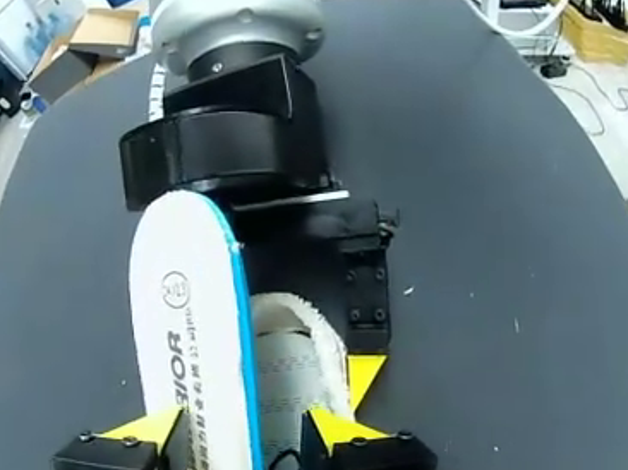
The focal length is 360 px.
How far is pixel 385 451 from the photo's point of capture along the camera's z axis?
75 millimetres

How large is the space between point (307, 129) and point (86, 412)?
0.250 meters

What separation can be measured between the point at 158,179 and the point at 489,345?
198 mm

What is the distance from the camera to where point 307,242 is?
169 millimetres

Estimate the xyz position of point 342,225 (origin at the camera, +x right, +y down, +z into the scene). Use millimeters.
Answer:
(13, -4, 163)

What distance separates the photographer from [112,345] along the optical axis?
233mm

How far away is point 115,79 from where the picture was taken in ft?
1.423

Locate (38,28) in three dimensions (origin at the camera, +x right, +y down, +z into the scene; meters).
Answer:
(-2.536, -2.204, 2.384)

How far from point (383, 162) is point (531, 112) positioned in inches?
6.27

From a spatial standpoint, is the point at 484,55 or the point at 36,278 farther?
the point at 484,55

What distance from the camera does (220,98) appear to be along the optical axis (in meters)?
0.156

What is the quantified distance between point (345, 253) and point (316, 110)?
7.5 centimetres

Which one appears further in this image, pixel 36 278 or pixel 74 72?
pixel 74 72

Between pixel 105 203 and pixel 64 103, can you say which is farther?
pixel 64 103

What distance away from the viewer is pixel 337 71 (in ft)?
1.096

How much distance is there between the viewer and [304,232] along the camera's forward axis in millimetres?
169

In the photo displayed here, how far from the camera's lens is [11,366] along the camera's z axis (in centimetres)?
24.0
